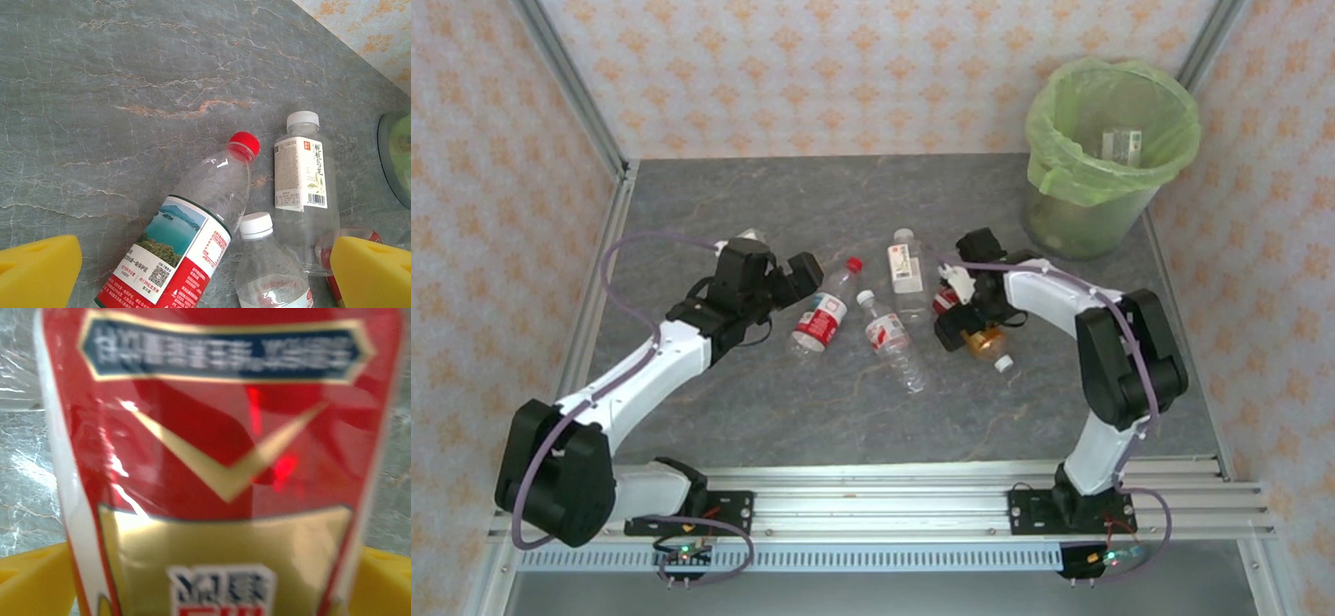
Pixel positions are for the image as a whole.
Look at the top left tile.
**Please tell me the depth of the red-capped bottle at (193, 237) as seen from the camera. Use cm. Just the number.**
18.3

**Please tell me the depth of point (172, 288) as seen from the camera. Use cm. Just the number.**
16.6

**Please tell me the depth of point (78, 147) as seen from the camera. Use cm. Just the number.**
21.0

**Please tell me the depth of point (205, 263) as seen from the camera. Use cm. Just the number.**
18.3

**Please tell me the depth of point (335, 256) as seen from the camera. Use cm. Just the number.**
9.2

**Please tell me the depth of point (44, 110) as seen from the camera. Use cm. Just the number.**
20.3

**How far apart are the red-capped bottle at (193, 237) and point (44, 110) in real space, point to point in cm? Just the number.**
15.6

